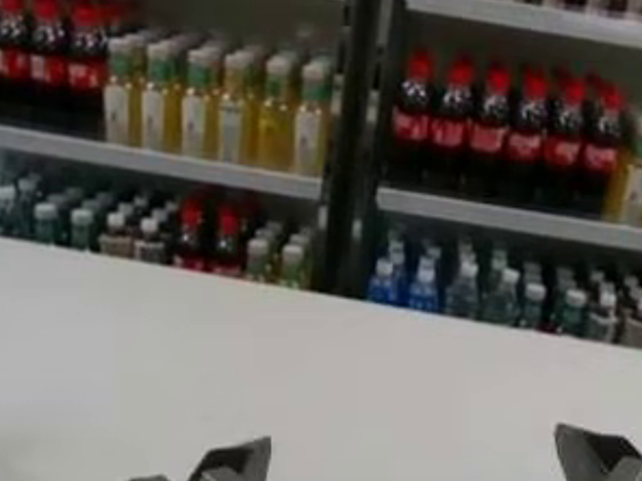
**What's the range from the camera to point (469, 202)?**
1.32 metres

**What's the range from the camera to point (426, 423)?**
0.48 metres

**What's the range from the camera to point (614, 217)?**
1.32 metres

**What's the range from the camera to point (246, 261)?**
1.48 metres

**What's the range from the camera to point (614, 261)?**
1.54 metres

